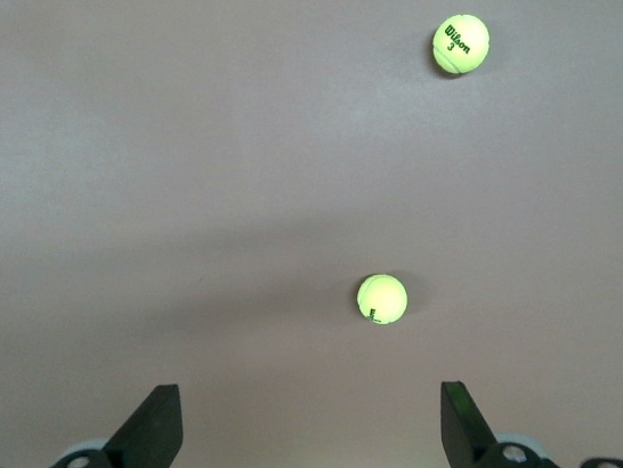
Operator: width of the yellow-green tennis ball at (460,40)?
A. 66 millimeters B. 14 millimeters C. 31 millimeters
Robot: A.
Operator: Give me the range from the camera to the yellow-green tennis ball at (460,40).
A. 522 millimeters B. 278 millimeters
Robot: A.
